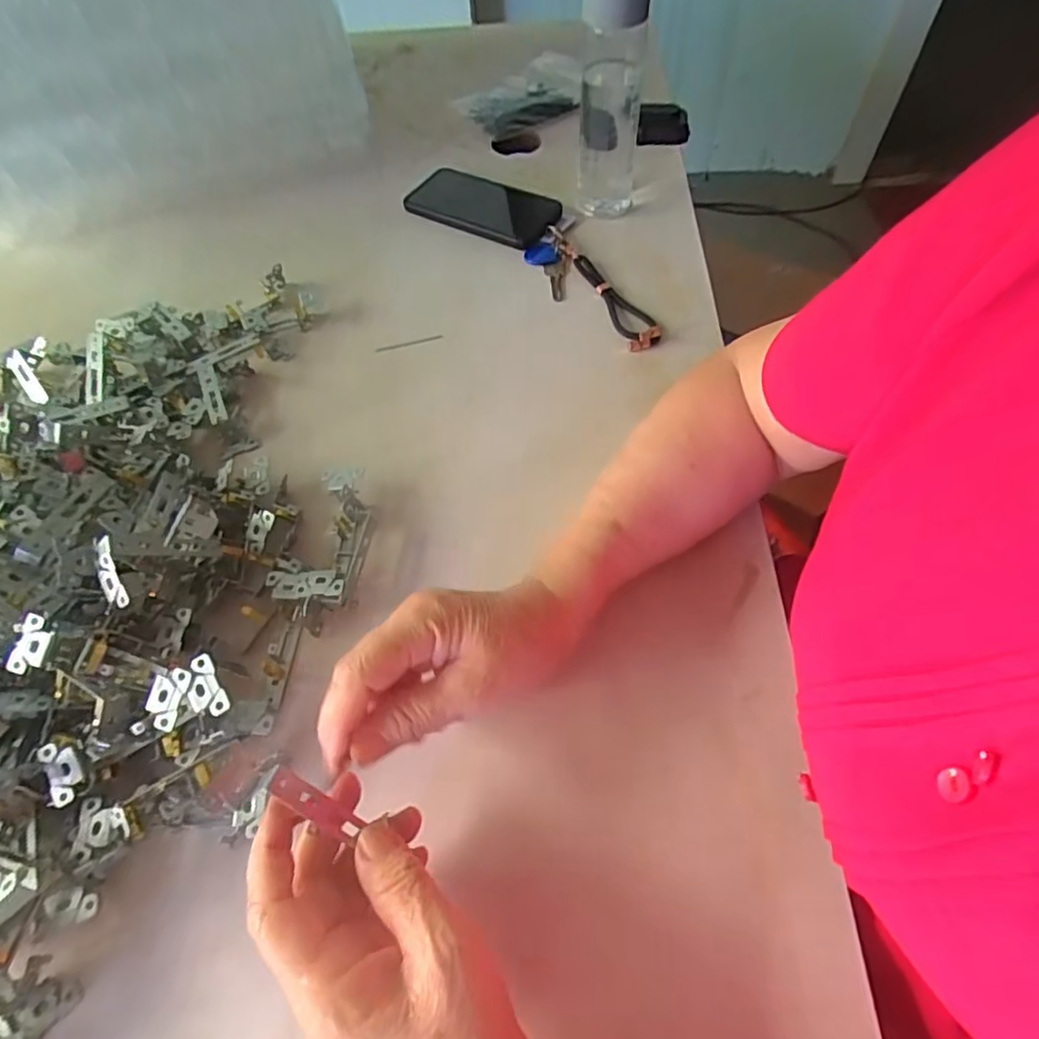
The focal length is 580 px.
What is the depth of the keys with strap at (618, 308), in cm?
56.6
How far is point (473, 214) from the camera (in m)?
0.63
